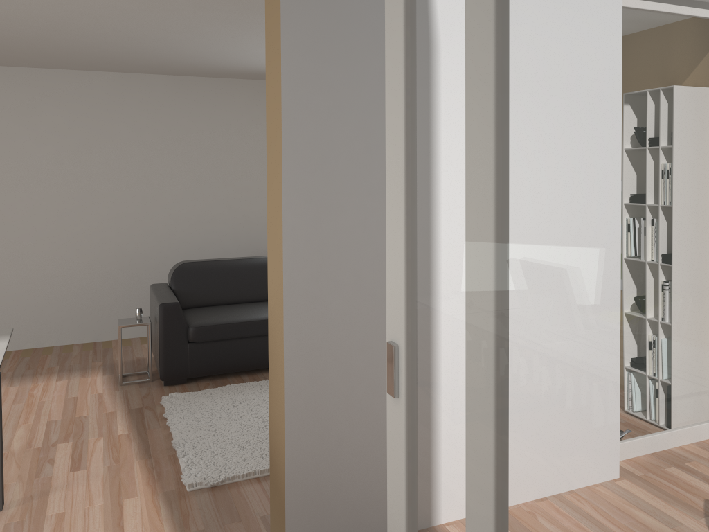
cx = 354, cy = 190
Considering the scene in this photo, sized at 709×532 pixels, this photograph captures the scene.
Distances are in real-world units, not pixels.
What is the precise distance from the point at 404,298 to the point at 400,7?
0.82 meters

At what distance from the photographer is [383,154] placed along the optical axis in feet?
8.74

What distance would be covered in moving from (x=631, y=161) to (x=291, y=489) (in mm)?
2132

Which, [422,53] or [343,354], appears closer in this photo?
[422,53]

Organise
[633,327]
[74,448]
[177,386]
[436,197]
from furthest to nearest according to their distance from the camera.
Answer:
[177,386]
[74,448]
[436,197]
[633,327]

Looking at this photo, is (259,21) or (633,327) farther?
(259,21)

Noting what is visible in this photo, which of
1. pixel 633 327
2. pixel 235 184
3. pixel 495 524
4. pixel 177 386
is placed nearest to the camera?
pixel 633 327

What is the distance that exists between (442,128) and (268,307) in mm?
1482

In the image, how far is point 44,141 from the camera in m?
5.72

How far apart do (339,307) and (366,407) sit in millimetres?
469

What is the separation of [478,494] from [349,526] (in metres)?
1.45

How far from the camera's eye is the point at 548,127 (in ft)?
3.91

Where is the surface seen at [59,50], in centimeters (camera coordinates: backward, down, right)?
(-488, -112, -236)

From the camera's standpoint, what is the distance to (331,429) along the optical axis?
260 centimetres

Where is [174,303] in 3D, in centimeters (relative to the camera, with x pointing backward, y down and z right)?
(-465, 86, -138)

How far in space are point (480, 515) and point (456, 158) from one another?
2.77 feet

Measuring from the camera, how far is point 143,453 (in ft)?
11.7

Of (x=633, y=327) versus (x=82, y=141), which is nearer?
(x=633, y=327)

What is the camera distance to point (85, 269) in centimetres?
589

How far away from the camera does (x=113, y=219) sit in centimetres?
597

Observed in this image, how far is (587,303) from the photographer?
110 centimetres

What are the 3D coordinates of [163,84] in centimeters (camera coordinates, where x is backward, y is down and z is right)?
(-612, -106, -192)

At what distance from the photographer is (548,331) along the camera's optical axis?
120 cm
